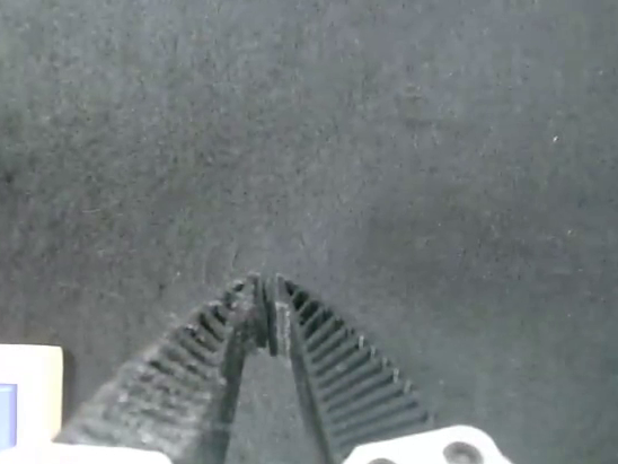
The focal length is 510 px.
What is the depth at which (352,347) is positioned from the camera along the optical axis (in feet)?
0.338

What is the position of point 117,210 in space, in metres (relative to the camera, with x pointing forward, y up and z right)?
(0.172, 0.007, -0.064)

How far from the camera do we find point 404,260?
0.563 feet

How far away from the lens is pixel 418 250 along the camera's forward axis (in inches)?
6.76

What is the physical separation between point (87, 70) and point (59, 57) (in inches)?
0.42

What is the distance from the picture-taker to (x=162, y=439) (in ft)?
0.263

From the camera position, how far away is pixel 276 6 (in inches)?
6.67

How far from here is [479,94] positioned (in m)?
0.170

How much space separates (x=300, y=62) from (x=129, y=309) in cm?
10.1

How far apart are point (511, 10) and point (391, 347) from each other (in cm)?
11.9

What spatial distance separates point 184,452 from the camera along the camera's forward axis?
0.078 metres

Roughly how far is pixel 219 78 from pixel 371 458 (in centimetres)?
13.2

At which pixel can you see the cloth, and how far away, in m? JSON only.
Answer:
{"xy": [403, 130], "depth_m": 0.170}

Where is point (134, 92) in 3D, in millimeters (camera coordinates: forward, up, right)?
(171, 47, -58)

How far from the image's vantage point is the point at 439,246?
0.172 m
